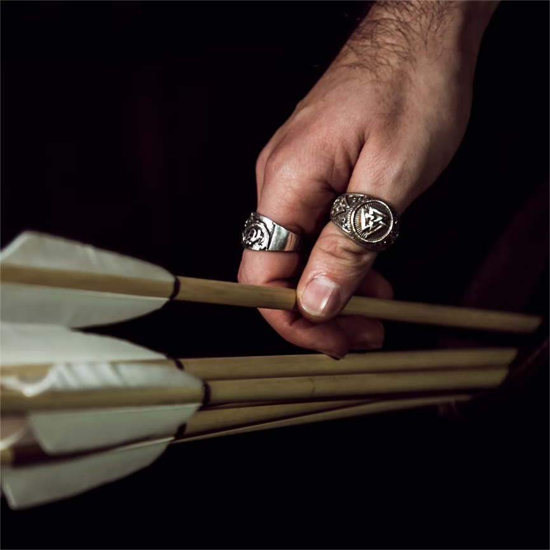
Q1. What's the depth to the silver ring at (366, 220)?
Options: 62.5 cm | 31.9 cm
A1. 31.9 cm

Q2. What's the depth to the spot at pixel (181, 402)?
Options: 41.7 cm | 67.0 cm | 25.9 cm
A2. 25.9 cm

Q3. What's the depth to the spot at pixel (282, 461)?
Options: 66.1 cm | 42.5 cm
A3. 42.5 cm

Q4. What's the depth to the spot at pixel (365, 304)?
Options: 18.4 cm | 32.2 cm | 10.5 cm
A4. 32.2 cm

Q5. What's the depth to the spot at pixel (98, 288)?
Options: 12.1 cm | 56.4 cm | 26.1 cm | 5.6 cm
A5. 26.1 cm

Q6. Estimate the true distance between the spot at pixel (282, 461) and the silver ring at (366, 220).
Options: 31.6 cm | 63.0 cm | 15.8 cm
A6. 15.8 cm

